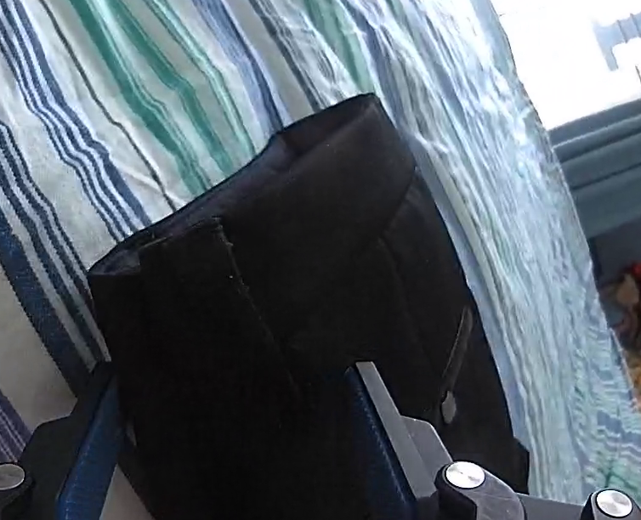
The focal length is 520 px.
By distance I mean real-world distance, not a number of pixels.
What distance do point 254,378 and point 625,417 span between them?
1534mm

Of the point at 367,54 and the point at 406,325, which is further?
the point at 367,54

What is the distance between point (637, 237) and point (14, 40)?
2.854 metres

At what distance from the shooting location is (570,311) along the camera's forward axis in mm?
1176

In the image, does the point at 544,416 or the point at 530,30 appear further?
the point at 530,30

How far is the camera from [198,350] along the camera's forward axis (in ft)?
0.345

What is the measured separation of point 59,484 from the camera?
0.220 feet

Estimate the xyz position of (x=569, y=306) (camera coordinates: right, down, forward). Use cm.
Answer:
(61.3, 11.5, 118.2)

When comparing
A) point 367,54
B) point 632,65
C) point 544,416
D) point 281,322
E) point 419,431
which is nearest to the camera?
point 419,431

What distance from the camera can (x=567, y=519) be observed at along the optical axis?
6.9 cm

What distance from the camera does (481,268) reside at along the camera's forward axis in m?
0.449

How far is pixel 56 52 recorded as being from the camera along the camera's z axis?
0.428 feet

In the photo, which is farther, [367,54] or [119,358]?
[367,54]

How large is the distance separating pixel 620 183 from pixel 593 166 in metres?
0.158

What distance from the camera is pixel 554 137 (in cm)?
228.2

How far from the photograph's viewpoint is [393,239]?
0.483 feet

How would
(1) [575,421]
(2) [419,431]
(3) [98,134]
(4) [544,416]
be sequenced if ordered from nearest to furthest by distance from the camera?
(2) [419,431] < (3) [98,134] < (4) [544,416] < (1) [575,421]

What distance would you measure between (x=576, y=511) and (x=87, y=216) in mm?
128

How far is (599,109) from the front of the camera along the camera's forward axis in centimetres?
220.8

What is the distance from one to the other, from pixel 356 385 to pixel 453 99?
506 millimetres

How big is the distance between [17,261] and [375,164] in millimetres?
101

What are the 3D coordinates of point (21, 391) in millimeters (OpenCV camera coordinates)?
(-66, 30, 101)

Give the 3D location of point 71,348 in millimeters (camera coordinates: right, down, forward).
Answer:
(-58, 22, 114)
